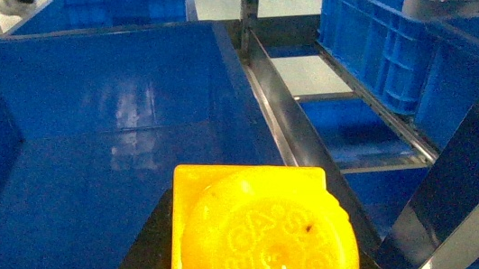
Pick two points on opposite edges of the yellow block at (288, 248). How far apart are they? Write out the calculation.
Real span ≈ 3.3 cm
Endpoints: (173, 248), (357, 248)
Span in pixels = 357 - 173 = 184 px
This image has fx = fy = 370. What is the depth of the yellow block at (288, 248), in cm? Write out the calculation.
Distance from the camera = focal length × real span / span in pixels = 370 × 3.3 / 184 = 6.6 cm
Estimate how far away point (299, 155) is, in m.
0.560
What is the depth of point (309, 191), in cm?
6.8
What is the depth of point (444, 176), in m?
0.225
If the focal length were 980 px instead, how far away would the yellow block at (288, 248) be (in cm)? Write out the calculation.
Distance from the camera = focal length × real span / span in pixels = 980 × 3.3 / 184 = 17.6 cm
